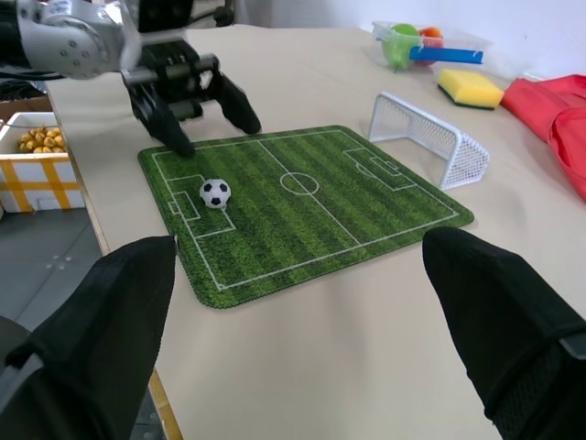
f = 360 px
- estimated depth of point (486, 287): 73 mm
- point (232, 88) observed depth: 310 mm
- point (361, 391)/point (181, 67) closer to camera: Point (361, 391)
